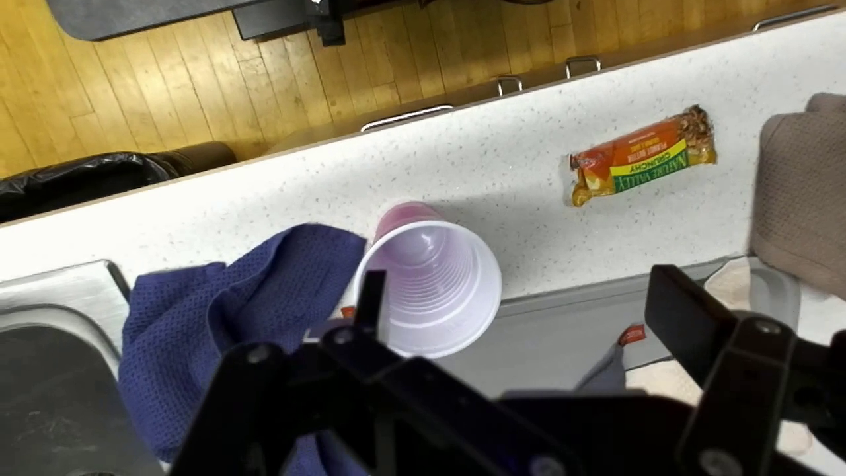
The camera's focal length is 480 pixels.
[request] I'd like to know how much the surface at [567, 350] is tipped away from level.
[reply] 0°
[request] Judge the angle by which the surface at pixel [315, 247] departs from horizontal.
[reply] 7°
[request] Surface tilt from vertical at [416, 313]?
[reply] 11°
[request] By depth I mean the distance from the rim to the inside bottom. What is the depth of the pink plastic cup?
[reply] 11 cm
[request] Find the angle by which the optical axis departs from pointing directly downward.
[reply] 19°
